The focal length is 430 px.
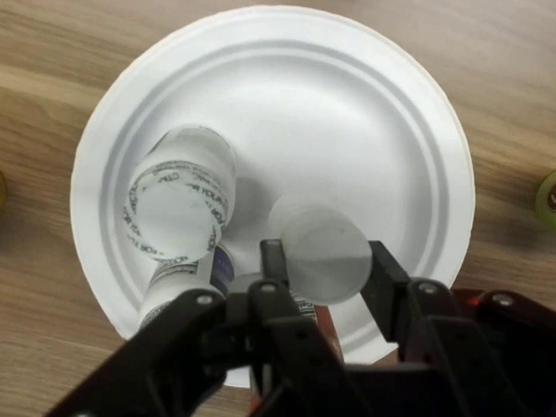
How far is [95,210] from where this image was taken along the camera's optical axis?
0.23 m

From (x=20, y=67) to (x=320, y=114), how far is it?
16.0 cm

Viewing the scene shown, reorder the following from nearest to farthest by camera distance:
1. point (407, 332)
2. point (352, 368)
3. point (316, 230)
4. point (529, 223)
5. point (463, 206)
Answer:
1. point (352, 368)
2. point (407, 332)
3. point (316, 230)
4. point (463, 206)
5. point (529, 223)

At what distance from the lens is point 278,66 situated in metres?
0.22

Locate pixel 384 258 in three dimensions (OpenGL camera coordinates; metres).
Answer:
(0.036, -0.017, -0.152)

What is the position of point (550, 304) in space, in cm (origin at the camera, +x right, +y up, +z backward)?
(17.0, -6.0, -28.5)

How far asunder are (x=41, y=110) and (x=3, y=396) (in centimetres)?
20.1

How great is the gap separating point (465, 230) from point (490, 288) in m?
0.06

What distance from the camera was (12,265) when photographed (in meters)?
0.25

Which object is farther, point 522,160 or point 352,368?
point 522,160

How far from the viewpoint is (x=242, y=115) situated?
232mm

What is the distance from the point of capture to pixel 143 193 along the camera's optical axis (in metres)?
0.16

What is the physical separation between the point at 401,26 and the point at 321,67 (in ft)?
0.15

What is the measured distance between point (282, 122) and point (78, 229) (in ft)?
0.41

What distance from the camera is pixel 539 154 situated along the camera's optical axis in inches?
9.95

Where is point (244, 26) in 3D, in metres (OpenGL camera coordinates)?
(-0.016, 0.085, -0.202)

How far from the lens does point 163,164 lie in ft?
0.53

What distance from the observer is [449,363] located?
0.299 ft

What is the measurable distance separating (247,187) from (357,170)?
6.2cm

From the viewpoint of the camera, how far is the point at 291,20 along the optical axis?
203 mm

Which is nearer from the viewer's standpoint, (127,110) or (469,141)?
(127,110)

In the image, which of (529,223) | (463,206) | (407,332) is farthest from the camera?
(529,223)
